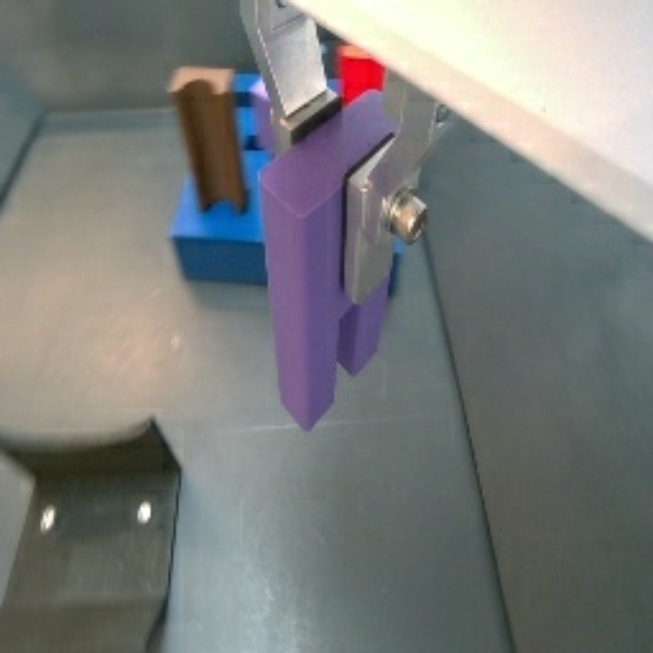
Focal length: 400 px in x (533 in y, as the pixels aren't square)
What's the spatial distance between pixel x=312, y=215 and pixel x=169, y=394? Use inches. Round it.
12
Does the camera see pixel x=414, y=159 from a shorter distance than pixel x=289, y=455? Answer yes or no.
Yes.
I'm trying to tell which is farther from the camera, pixel x=355, y=128 or pixel x=57, y=299.
pixel x=57, y=299
Find the distance between pixel x=414, y=159 and pixel x=57, y=299. Use inches. Round it.
17
i need the depth for pixel x=312, y=215
Use inches. Round it.
5
depth of pixel x=631, y=371
Use inches. Round it.
10
Camera distance of pixel x=169, y=394? Use inches. Round it.
15
